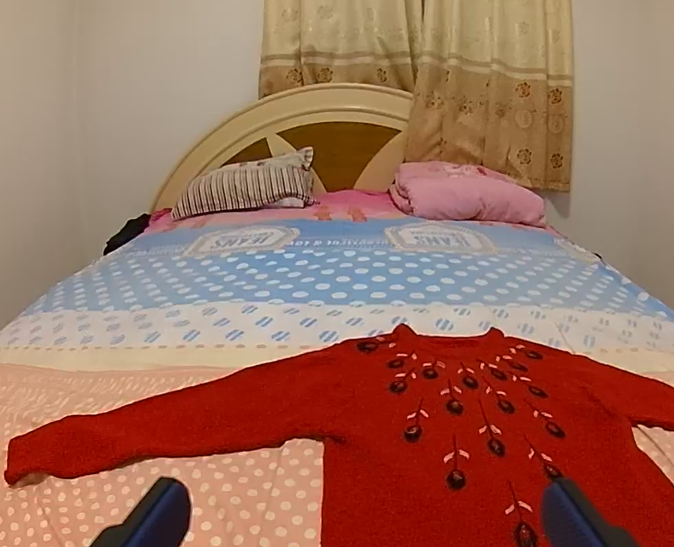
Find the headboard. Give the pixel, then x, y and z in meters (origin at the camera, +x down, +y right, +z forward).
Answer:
[297,119], at (-0.735, -0.187, 1.888)

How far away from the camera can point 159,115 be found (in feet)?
6.40

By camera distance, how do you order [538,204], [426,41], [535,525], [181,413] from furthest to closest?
[426,41] → [538,204] → [181,413] → [535,525]

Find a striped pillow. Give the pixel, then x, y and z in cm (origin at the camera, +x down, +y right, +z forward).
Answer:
(247, 190), at (-35.5, -37.0, 171.3)

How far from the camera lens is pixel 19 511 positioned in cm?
28.2

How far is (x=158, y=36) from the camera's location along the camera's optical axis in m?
1.82

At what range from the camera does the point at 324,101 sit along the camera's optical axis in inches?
73.16

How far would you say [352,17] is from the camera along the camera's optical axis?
5.741ft

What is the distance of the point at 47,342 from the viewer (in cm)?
64.7

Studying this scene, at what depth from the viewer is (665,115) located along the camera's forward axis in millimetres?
1558

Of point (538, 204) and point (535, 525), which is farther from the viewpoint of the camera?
point (538, 204)

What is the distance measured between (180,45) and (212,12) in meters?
0.23

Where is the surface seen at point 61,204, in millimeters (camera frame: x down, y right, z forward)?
(-448, -1465, 1898)

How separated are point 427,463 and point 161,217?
6.207ft

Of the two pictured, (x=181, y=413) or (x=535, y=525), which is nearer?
(x=535, y=525)

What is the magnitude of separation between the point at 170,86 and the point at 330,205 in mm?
1113

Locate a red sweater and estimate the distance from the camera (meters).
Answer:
(443, 510), 0.298 meters

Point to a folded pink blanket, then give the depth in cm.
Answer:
(467,190), 148.5 cm

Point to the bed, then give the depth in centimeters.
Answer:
[249, 317], 69.2 centimeters

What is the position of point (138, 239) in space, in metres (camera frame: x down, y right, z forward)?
(-0.149, -0.717, 1.413)

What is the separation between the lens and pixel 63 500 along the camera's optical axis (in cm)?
30.7

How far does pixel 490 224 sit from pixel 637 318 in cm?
80.9
